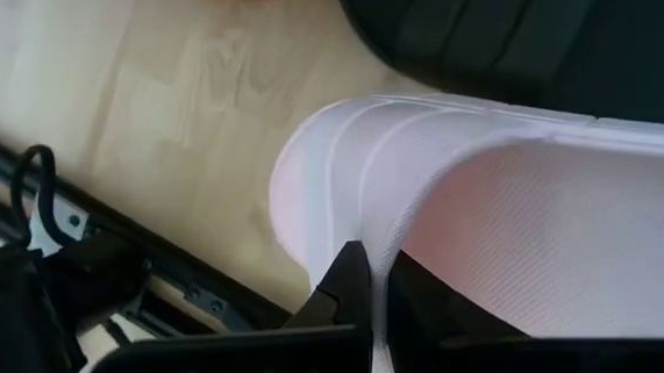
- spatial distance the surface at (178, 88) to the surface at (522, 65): 22.5 centimeters
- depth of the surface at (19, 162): 30.8 centimeters
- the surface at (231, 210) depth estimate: 28.1 centimeters
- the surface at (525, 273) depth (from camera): 14.9 centimeters
